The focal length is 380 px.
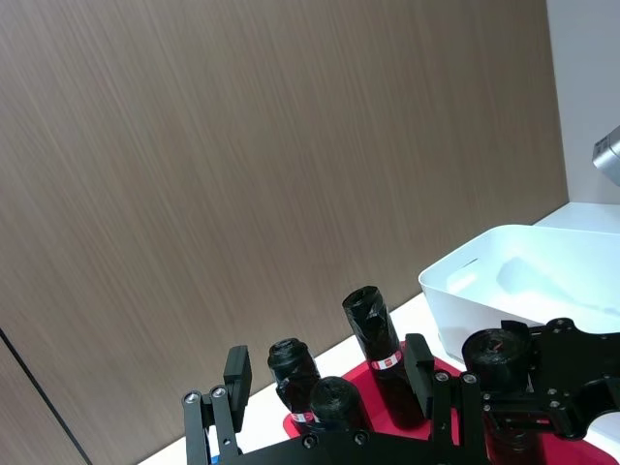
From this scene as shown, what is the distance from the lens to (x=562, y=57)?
738 mm

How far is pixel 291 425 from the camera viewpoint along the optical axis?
0.395 metres

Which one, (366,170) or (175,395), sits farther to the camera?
(366,170)

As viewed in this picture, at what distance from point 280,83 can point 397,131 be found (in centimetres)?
21.2

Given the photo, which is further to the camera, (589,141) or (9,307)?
(589,141)

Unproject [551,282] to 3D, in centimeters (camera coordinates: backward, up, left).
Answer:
(-54.1, -7.8, -34.3)

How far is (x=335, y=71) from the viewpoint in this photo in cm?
56.5

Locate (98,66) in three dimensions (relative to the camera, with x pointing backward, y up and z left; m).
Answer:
(-0.438, 0.187, 0.247)

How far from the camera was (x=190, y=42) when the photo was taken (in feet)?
1.562

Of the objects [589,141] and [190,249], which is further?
[589,141]

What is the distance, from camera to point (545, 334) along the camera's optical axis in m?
0.274

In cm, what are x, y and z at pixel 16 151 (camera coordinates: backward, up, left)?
(-41.6, 8.4, 32.4)

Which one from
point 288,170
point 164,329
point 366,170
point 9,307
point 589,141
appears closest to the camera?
point 9,307

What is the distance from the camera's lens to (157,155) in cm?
47.7

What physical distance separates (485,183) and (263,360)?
519 millimetres

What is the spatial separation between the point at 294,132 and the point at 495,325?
14.10 inches

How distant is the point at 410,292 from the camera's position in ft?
2.241

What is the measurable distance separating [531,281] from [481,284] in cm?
7.3

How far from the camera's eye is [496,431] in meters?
0.271

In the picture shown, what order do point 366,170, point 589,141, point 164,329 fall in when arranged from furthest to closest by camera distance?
1. point 589,141
2. point 366,170
3. point 164,329

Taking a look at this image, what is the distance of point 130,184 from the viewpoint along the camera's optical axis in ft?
1.535

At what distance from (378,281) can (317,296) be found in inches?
4.58

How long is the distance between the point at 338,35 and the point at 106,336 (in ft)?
1.715
